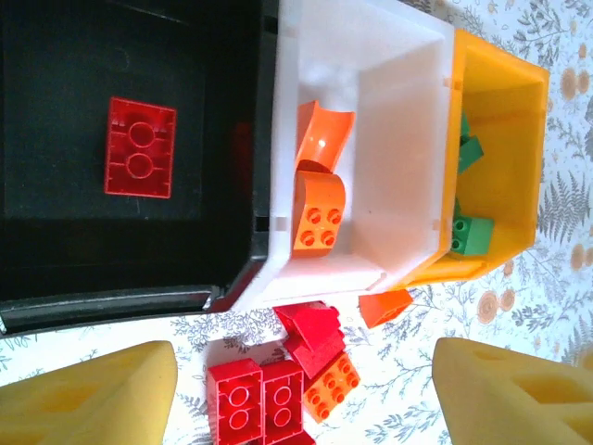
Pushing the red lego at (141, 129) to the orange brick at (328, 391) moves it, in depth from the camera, farther
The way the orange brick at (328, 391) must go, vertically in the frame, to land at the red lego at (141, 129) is up.
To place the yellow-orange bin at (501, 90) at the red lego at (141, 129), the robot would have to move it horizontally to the left in the image.
